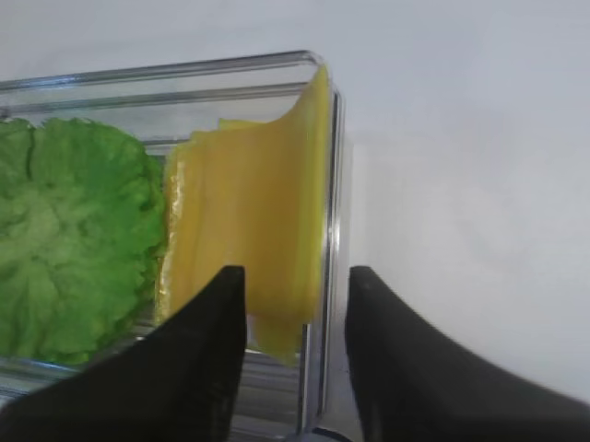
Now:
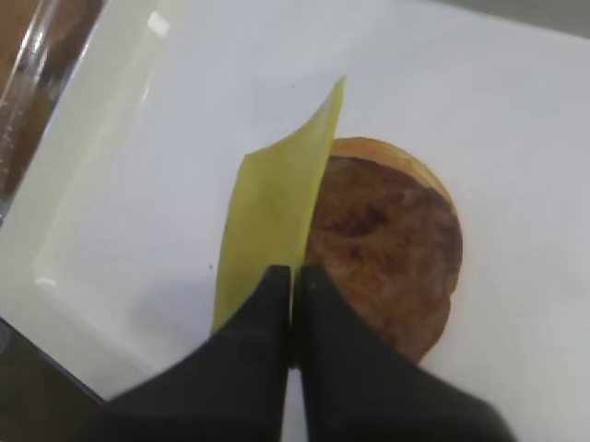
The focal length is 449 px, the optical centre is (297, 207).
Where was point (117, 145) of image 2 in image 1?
out of view
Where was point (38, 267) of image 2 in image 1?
out of view
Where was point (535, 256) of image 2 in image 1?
out of view
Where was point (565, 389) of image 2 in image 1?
out of view
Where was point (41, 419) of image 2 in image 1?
out of view
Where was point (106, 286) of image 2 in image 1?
out of view
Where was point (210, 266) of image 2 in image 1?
out of view
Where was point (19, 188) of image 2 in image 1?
out of view
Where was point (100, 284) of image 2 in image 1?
out of view
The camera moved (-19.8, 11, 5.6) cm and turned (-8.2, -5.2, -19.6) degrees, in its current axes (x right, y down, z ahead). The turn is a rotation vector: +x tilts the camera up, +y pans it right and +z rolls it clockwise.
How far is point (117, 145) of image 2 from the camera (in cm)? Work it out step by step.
Same point in image 1: out of view, so can't triangulate
Depth by eye: about 27.1 cm
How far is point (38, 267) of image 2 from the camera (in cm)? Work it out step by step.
Same point in image 1: out of view, so can't triangulate
Depth by eye: about 27.7 cm
